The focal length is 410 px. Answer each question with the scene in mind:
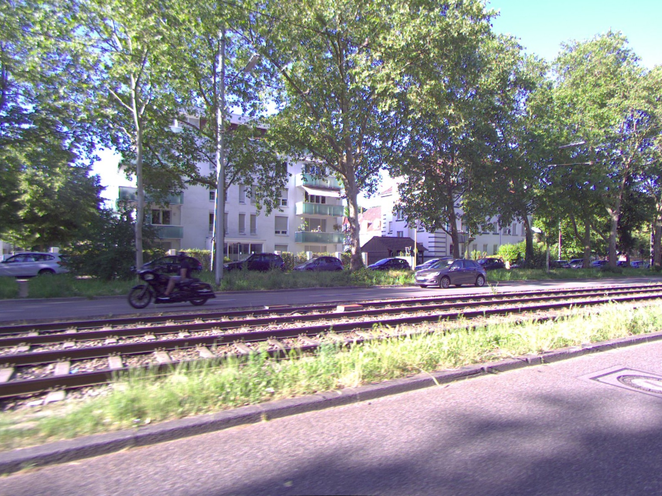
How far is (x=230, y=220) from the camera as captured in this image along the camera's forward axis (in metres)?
40.1

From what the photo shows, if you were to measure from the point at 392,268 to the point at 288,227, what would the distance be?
1816 cm

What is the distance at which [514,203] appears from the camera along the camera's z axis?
36.9 m

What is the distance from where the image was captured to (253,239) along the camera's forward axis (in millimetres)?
39321

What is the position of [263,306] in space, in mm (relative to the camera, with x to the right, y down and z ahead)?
(-1927, 1594, 11607)

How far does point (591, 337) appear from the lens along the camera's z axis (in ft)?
22.2

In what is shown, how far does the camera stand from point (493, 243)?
199ft

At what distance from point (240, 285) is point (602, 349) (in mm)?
9489

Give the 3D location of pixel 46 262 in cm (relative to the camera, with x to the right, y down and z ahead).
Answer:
(-1482, 73, 2141)

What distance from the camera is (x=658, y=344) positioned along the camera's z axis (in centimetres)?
678

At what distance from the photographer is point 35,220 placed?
98.9 feet

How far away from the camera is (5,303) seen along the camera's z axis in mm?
13795

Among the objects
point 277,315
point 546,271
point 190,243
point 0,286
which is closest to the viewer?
point 277,315

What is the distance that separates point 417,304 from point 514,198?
91.4 ft

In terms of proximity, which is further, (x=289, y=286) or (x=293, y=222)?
(x=293, y=222)

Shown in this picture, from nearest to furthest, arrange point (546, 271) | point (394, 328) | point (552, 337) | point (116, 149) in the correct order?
point (552, 337) < point (394, 328) < point (116, 149) < point (546, 271)

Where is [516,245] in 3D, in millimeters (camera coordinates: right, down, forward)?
(26805, -316, 58591)

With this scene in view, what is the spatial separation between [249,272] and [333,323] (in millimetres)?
14237

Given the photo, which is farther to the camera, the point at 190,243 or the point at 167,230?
the point at 190,243

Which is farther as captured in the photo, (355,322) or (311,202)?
(311,202)

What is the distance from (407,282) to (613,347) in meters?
16.5

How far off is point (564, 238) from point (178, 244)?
190 feet

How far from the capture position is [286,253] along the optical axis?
125 feet
